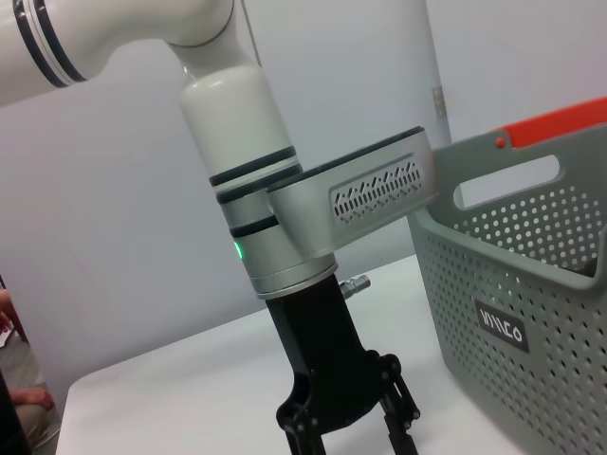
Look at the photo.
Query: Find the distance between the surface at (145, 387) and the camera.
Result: It's roughly 70.3 centimeters from the lens.
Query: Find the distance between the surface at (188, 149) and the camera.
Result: It's roughly 81.1 centimeters from the lens.
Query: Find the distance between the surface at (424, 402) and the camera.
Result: It's roughly 50.8 centimeters from the lens.
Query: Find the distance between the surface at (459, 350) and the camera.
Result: It's roughly 47.2 centimeters from the lens.
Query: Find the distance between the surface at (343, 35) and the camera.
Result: It's roughly 82.3 centimeters from the lens.
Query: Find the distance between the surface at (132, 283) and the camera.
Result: It's roughly 82.6 centimeters from the lens.
